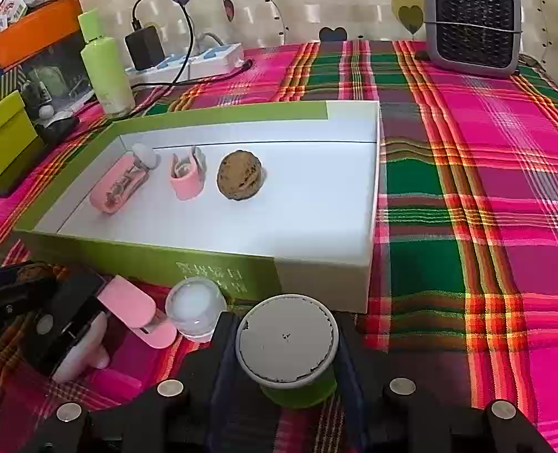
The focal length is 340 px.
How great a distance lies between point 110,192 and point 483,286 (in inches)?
9.74

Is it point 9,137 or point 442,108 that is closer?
point 442,108

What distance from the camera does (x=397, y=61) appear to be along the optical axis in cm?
38.6

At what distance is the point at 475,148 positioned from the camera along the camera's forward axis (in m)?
0.224

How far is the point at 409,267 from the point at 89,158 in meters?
0.268

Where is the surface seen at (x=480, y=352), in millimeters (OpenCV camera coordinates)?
(86, 53, 121)

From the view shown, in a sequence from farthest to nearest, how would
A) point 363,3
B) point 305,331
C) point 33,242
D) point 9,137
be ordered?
point 363,3 → point 9,137 → point 33,242 → point 305,331

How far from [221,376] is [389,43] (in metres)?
0.521

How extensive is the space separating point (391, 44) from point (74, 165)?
0.454 meters

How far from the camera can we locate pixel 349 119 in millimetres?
236

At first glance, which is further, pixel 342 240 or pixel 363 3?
pixel 363 3

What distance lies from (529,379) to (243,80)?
0.418 m

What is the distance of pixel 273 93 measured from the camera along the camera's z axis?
1.151 feet

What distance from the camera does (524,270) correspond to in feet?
0.470

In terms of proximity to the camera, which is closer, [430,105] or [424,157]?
[424,157]

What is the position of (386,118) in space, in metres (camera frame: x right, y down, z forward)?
(0.091, -0.092, 0.270)

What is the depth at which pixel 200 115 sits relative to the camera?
265 millimetres

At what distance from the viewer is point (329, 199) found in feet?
0.682

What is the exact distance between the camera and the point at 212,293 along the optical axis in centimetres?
15.1

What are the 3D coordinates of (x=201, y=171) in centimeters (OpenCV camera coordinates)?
(-5.6, -4.0, 24.1)

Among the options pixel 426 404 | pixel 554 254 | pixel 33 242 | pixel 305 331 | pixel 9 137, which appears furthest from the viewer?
pixel 9 137

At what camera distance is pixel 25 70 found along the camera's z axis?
0.462 metres

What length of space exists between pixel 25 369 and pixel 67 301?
58 mm
